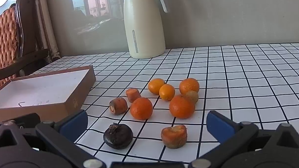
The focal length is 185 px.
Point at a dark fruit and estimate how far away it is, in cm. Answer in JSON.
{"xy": [118, 136], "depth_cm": 24.1}
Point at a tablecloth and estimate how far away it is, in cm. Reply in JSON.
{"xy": [263, 88], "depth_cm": 31.8}
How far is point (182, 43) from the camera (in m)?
0.705
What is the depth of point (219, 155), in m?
0.061
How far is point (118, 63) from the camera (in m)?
0.634
